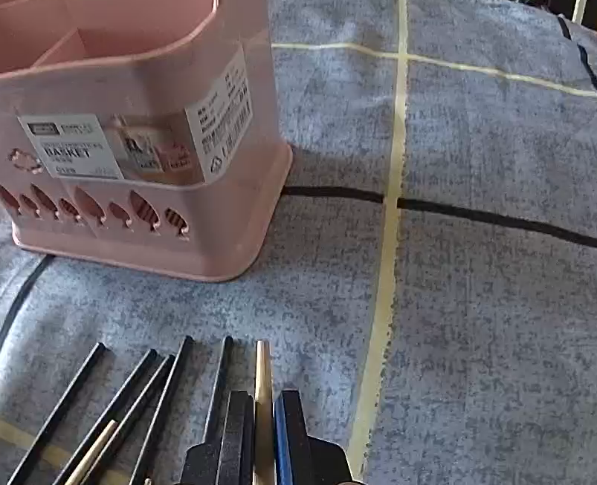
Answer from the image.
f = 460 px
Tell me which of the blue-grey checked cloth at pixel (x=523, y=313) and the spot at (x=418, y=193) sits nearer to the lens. blue-grey checked cloth at pixel (x=523, y=313)
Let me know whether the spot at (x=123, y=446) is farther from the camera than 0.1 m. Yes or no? Yes
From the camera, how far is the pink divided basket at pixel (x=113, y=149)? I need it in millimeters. 151
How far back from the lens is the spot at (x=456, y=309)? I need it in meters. 0.178
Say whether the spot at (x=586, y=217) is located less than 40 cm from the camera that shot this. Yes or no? Yes
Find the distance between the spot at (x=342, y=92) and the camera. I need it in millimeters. 281
